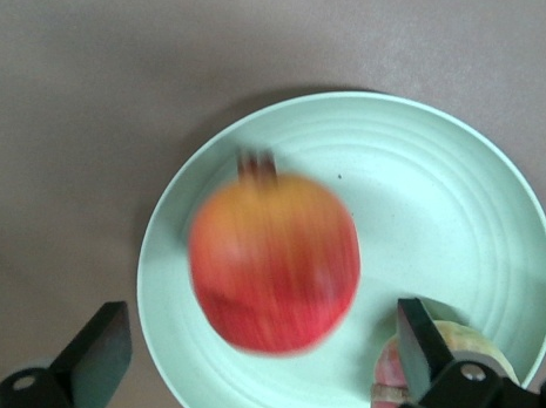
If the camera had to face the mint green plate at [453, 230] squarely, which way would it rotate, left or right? right
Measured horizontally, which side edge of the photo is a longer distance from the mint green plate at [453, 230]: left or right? left
